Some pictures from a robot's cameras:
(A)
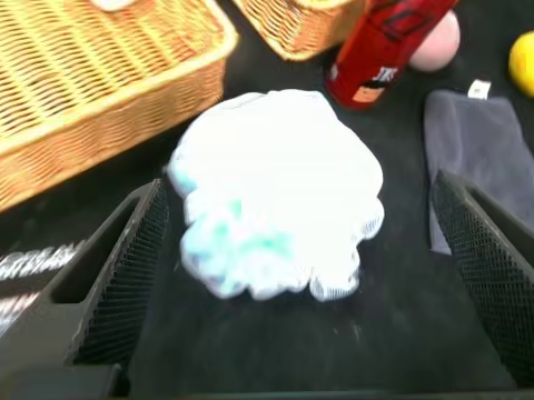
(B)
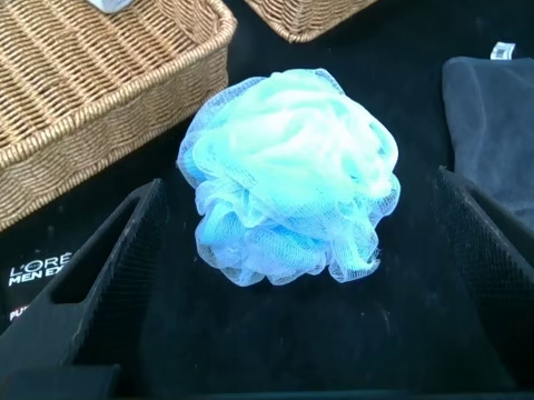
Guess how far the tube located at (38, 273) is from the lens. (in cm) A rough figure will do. 24
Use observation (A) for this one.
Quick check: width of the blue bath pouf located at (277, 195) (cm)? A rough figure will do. 12
